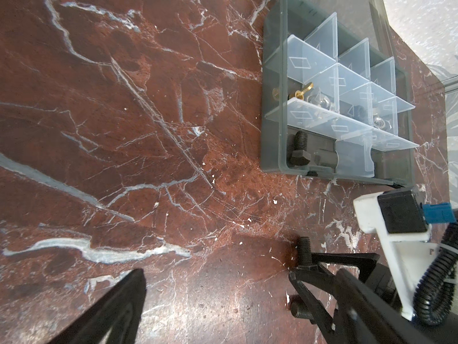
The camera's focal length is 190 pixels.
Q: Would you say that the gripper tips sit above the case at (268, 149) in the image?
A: no
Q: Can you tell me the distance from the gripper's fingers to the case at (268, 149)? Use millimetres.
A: 148 mm
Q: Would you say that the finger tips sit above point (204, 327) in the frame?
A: yes
